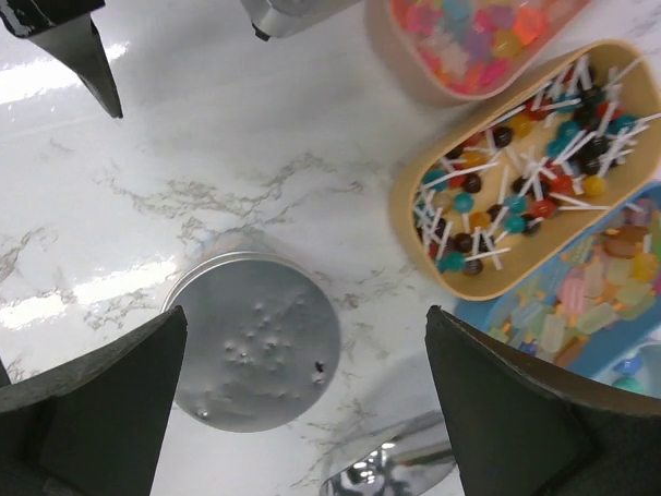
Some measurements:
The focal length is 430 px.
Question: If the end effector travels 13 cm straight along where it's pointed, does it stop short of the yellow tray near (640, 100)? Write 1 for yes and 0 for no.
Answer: 1

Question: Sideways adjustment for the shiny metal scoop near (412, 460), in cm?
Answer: right by 6.8 cm

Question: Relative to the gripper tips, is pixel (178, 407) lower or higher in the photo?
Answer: lower

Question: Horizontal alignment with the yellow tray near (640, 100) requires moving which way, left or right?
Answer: right

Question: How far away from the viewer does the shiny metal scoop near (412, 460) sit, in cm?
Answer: 27.5 cm

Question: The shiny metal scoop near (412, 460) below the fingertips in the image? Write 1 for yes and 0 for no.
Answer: 1

